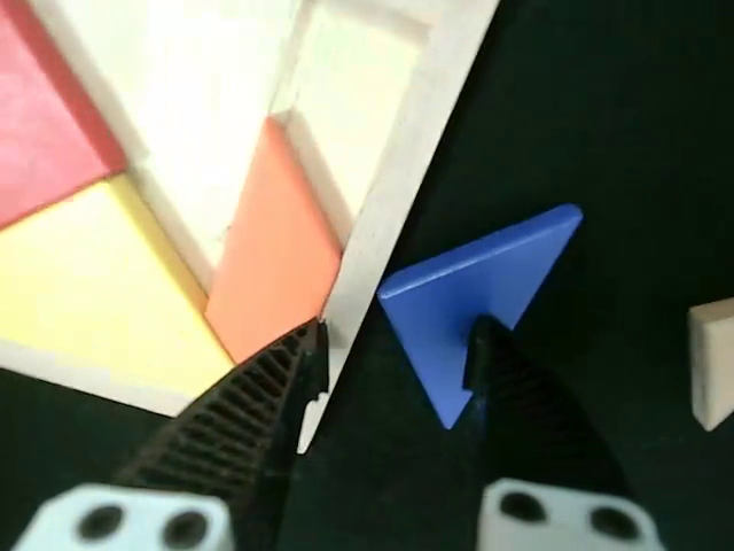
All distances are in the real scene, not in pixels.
The distance from the spot at [176, 271] to the spot at [132, 475] is 0.05 m.
Measured from the camera, the spot at [421, 318] is 0.12 m away.
The spot at [96, 387] sits 0.14 m from the camera.
